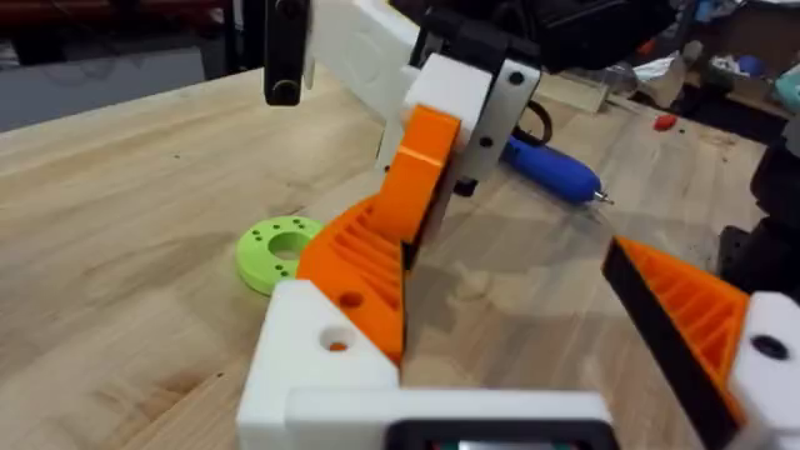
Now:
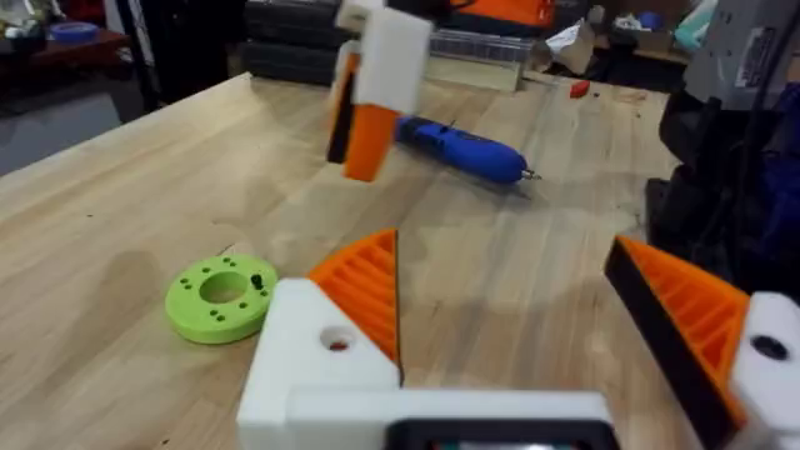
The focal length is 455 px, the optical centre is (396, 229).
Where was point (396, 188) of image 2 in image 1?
hidden
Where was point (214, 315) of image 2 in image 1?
[279, 269]
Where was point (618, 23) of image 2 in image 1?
[714, 62]
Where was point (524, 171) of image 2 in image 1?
[597, 193]
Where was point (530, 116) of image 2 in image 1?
[609, 140]
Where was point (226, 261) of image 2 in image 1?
[296, 223]
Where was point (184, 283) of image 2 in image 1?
[255, 234]
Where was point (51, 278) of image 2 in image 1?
[138, 206]
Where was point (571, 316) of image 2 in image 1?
[623, 345]
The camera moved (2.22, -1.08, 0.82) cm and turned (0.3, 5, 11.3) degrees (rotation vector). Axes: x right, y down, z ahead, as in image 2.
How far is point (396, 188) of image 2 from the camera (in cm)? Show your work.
Match in image 1: hidden, so can't triangulate
Depth: about 54.5 cm
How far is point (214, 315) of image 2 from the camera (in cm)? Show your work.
Match in image 1: (279, 269)
Lens distortion: small
With the camera's turn undone = (279, 269) rotated by (-0.3, -5, -11.3) degrees = (247, 299)
Shift in x = 247 - 214 = 33 px
Pixels from centre = 247 - 396 = -149 px
Depth = (focal length * move right - pixels from centre * move ahead) / shift = (455 * 2.22 - (-149) * 0.82) / 33 = (1010.1 - (-122.18)) / 33 = 1132.28 / 33 = 34.3 cm
